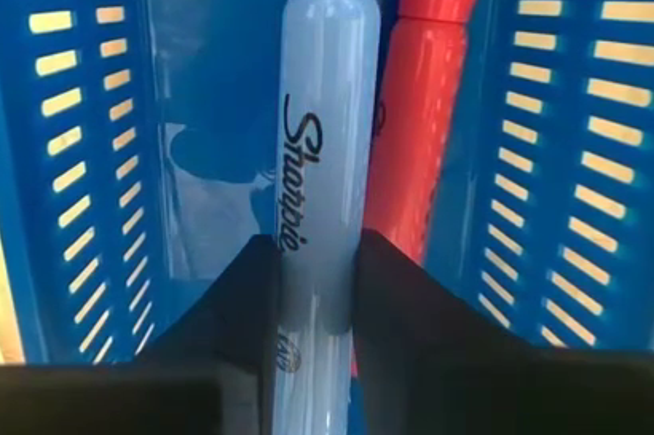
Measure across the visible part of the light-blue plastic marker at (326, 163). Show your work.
True span ~ 1.6 cm
Endpoints: (277, 162), (368, 165)
Apparent span = sqrt((368 - 277)**2 + (165 - 162)**2) = 91 px
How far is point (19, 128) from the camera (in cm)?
8.2
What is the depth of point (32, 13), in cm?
8.3
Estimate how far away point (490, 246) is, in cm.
13.5
